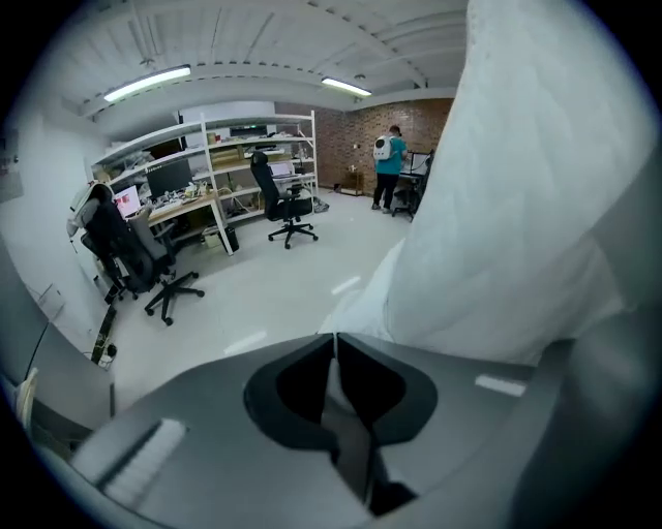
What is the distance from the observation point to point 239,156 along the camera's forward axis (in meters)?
1.584
